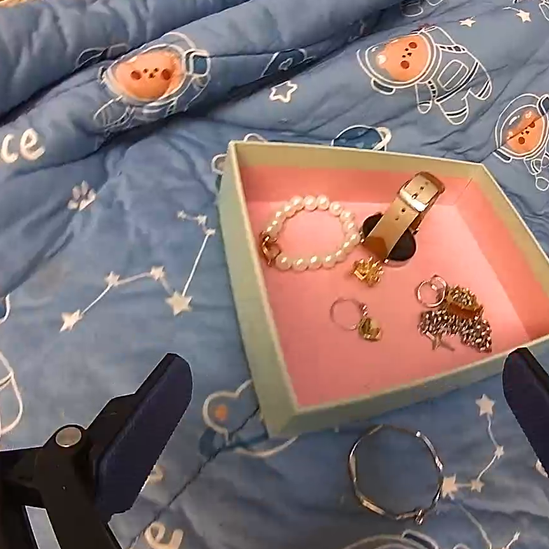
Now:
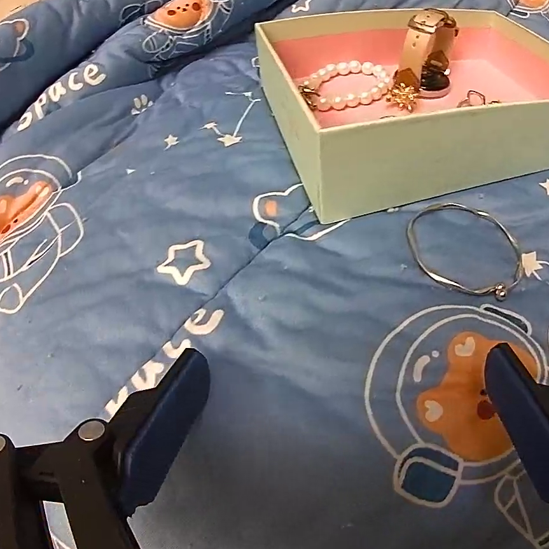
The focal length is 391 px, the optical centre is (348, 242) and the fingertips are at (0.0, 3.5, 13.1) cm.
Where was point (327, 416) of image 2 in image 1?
out of view
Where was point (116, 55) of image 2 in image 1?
[62, 125]
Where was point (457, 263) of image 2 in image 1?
[387, 489]
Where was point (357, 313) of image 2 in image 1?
[298, 544]
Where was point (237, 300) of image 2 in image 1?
[194, 520]
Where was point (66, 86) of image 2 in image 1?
out of view
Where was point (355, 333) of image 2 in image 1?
out of view
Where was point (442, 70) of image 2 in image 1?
[413, 234]
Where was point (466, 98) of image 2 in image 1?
[428, 281]
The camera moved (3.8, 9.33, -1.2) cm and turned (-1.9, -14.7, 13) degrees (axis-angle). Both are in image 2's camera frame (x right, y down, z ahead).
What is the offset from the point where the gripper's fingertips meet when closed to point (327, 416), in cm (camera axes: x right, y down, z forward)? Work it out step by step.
Match in image 1: out of view, so can't triangulate
Depth by eye ≈ 11.4 cm
Right of the camera ≈ -0.7 cm
Down from the camera ≈ 5.5 cm
Offset = (right, down, depth) - fingertips = (-0.7, 5.5, 11.4) - (0.0, 3.5, 13.1) = (-0.7, 2.0, -1.7) cm
Between the fingers? maybe
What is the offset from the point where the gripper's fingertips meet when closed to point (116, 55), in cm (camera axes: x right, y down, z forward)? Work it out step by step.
Match in image 1: (62, 125)
Lens distortion: too large to triangulate
Depth by eye ≈ 22.0 cm
Right of the camera ≈ -16.6 cm
Down from the camera ≈ -13.3 cm
Offset = (right, down, depth) - fingertips = (-16.6, -13.3, 22.0) - (0.0, 3.5, 13.1) = (-16.6, -16.8, 8.9) cm
Between the fingers? no
